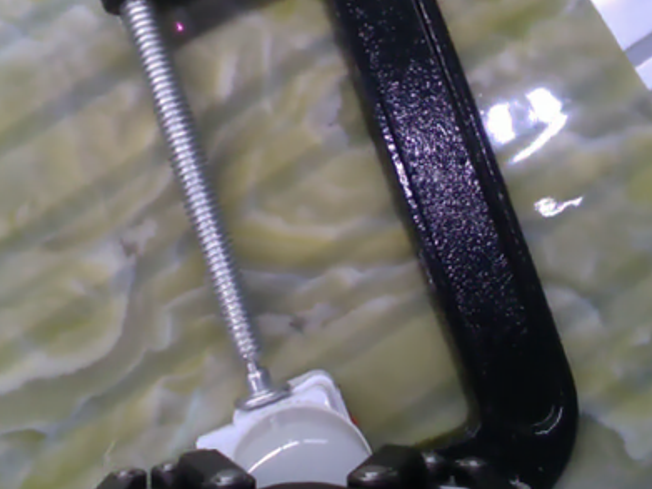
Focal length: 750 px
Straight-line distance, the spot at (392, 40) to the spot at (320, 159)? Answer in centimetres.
approximately 5.9 cm

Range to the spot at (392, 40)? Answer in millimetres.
approximately 324 mm

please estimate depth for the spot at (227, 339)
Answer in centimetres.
approximately 33.0 cm

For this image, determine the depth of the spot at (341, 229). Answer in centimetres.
approximately 33.4 cm

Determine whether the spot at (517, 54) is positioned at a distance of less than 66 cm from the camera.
yes

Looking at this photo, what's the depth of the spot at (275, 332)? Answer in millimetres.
approximately 332 mm

